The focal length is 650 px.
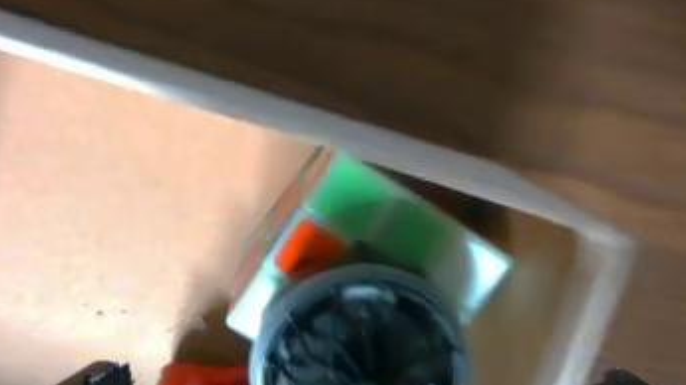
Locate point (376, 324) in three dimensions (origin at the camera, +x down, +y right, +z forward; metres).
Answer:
(0.030, 0.008, 0.149)

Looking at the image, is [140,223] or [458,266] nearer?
[458,266]

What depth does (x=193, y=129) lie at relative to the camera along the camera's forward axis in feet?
0.718

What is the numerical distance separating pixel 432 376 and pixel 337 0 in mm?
128

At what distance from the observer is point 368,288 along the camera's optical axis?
148mm

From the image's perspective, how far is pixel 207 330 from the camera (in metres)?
0.232

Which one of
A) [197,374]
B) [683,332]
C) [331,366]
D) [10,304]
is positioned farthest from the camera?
[683,332]

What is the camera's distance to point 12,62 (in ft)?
0.691

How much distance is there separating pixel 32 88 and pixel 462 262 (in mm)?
150

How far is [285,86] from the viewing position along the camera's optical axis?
221 millimetres

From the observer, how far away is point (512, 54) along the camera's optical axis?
8.81 inches

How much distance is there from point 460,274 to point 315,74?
91mm

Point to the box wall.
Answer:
(124,54)

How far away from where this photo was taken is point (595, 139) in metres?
0.231

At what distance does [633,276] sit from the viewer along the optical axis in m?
0.242

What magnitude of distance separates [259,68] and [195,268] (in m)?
0.073

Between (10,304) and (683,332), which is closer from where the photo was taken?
(10,304)

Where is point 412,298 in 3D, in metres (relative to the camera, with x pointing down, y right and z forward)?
(0.024, 0.016, 0.149)

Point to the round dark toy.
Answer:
(360, 368)
